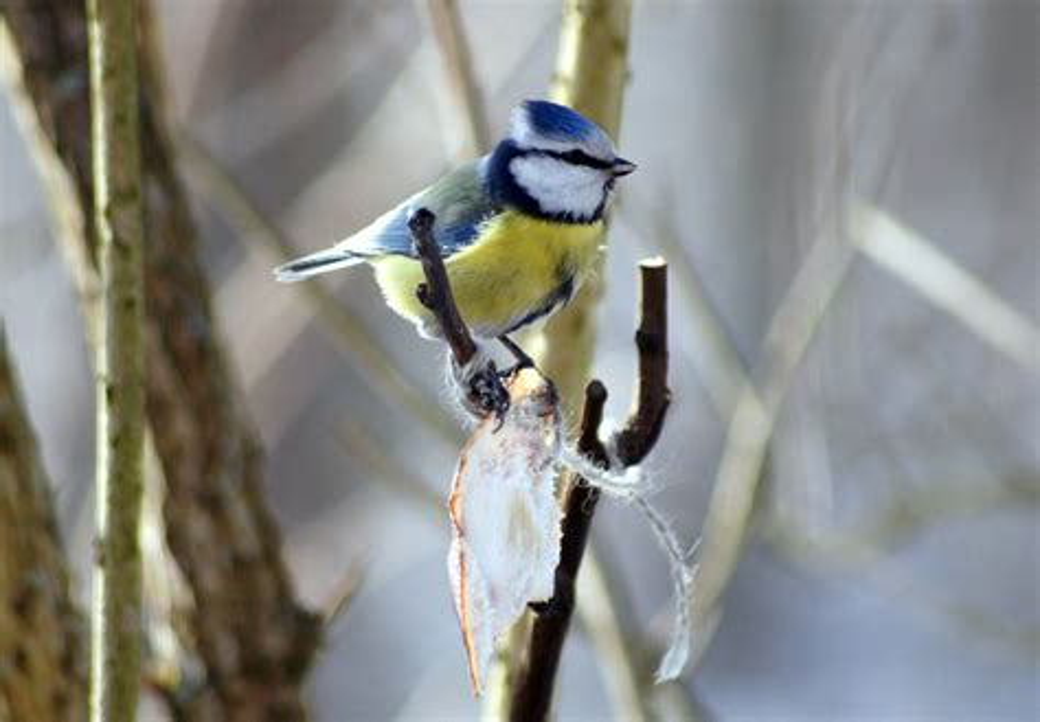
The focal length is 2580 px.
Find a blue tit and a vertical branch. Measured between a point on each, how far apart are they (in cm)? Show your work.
Blue tit: at (499, 224), depth ≈ 86.4 cm
Vertical branch: at (567, 578), depth ≈ 71.8 cm
Difference in the image plane ≈ 10.8 cm
Depth difference = 86.4 - 71.8 = 14.6 cm
Straight-line distance = √(difference in the image plane² + depth difference²) = √(10.8² + 14.6²) = 18.2 cm
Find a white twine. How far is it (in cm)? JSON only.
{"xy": [661, 538], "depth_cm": 72.2}
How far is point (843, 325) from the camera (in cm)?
129.6
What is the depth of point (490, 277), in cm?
85.5
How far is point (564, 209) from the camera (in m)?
0.868
